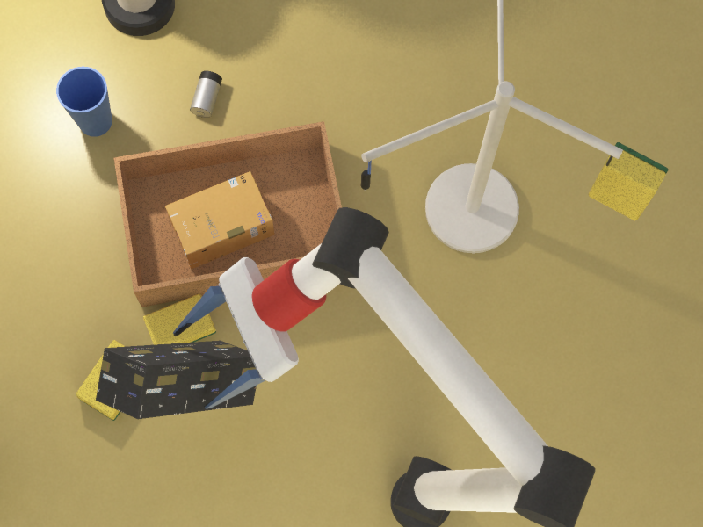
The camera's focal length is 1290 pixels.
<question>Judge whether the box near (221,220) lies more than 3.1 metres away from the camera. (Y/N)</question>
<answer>N</answer>
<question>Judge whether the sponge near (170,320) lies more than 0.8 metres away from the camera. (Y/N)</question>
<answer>Y</answer>
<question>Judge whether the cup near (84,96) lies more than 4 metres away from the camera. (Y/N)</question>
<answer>N</answer>
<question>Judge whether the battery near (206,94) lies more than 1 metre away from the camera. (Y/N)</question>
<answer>Y</answer>
